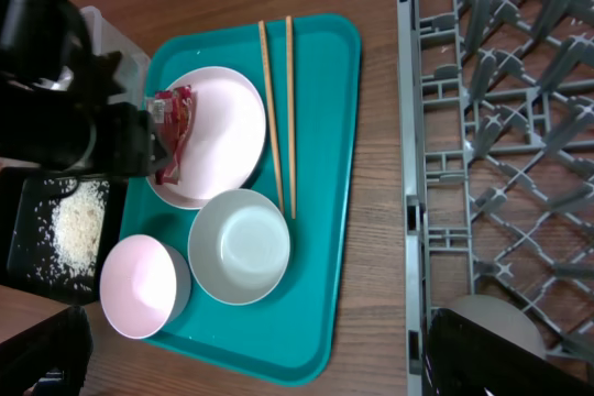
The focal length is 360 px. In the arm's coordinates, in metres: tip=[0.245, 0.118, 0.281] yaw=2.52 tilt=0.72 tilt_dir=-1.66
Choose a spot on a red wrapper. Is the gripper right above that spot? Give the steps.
Red wrapper: pixel (171, 108)
Spot straight below the gripper: (375, 278)
Error right in the picture ≈ -0.248 m
Error up in the picture ≈ 0.214 m
Picture right, in the arm's axes = (cos(yaw), sin(yaw)) = (cos(2.52), sin(2.52)) = (-0.813, 0.582)
Picture up, in the arm's axes = (-sin(yaw), cos(yaw)) = (-0.582, -0.813)
Move = error right × picture right + error up × picture up = -0.248 × (-0.813, 0.582) + 0.214 × (-0.582, -0.813) = (0.077, -0.318) m
Target = tip + move = (0.245, 0.118) + (0.077, -0.318) = (0.322, -0.200) m
Distance to move = √(0.077² + (-0.318)²) = 0.327 m
Lined up (within 0.02 m)? 0.327 ≥ 0.02, so no
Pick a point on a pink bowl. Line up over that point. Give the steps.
Pink bowl: pixel (144, 282)
Spot straight below the gripper: (375, 278)
Error right in the picture ≈ -0.290 m
Error up in the picture ≈ -0.014 m
Picture right, in the arm's axes = (cos(yaw), sin(yaw)) = (cos(2.52), sin(2.52)) = (-0.813, 0.582)
Picture up, in the arm's axes = (-sin(yaw), cos(yaw)) = (-0.582, -0.813)
Move = error right × picture right + error up × picture up = -0.290 × (-0.813, 0.582) + (-0.014) × (-0.582, -0.813) = (0.244, -0.157) m
Target = tip + move = (0.245, 0.118) + (0.244, -0.157) = (0.489, -0.039) m
Distance to move = √(0.244² + (-0.157)²) = 0.290 m
Already lined up (within 0.02 m)? 0.290 ≥ 0.02, so no
